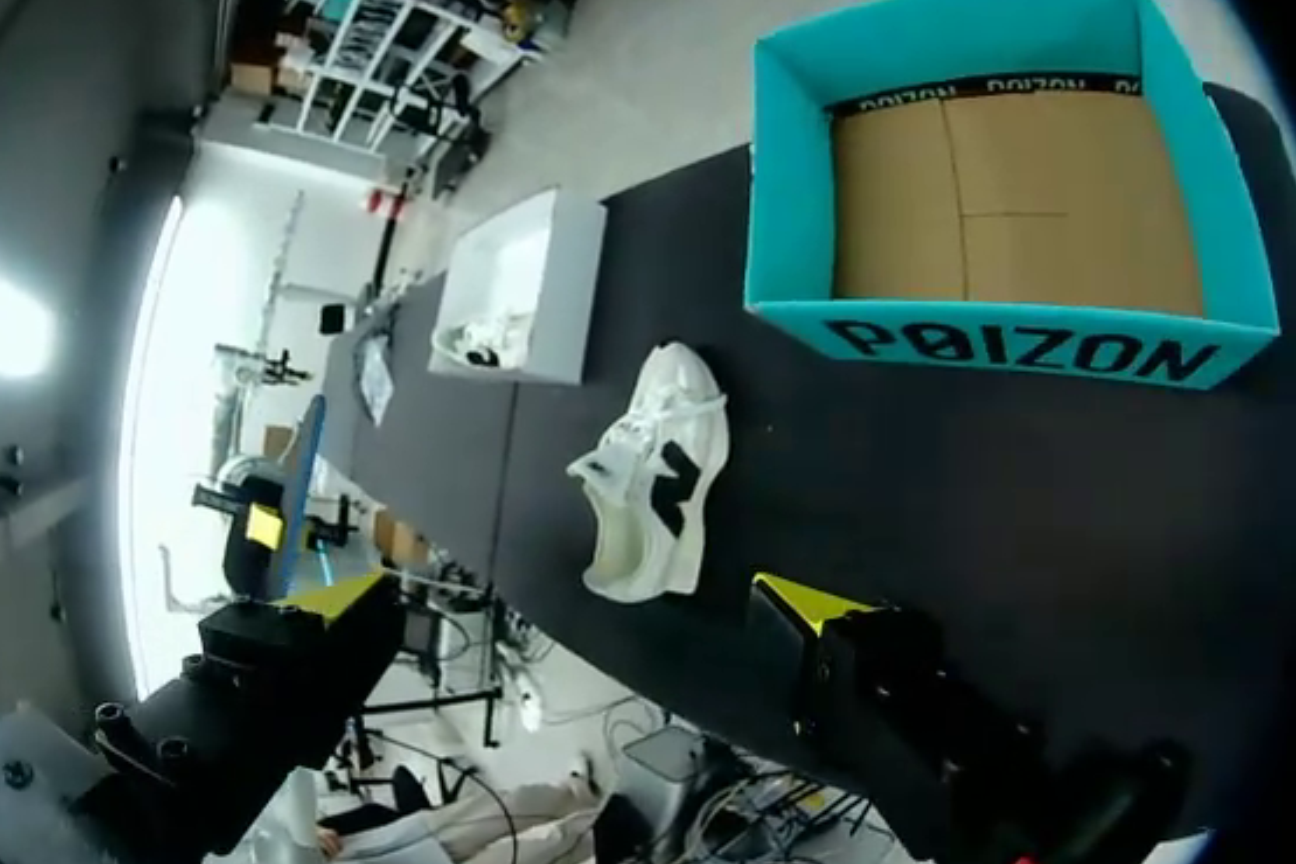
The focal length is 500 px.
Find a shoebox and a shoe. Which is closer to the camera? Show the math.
Shoebox: pixel (907, 201), depth ≈ 36.4 cm
Shoe: pixel (648, 477), depth ≈ 48.0 cm
Comparison: 36.4 < 48.0
Closer to the camera: shoebox
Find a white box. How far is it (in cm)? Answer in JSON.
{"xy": [528, 260], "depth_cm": 90.5}
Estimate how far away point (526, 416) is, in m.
0.841
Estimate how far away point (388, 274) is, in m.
4.711
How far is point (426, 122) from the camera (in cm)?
357.6
